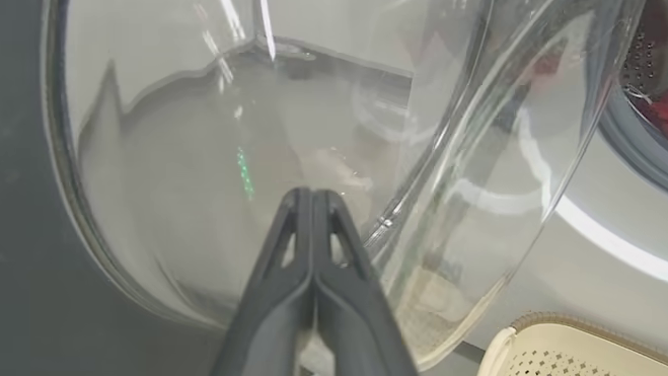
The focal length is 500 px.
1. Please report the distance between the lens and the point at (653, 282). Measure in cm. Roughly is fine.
The point at (653, 282) sits about 46 cm away.
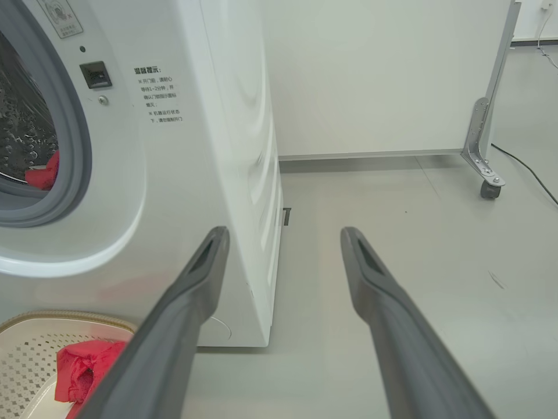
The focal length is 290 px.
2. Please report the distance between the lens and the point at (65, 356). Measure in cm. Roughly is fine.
The point at (65, 356) sits about 39 cm away.
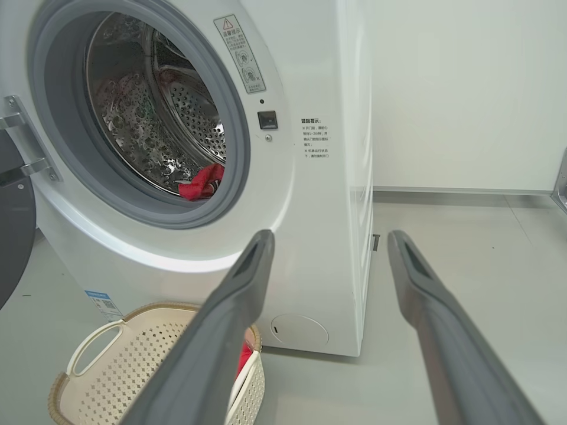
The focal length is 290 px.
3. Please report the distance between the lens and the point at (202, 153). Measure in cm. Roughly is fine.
The point at (202, 153) sits about 79 cm away.
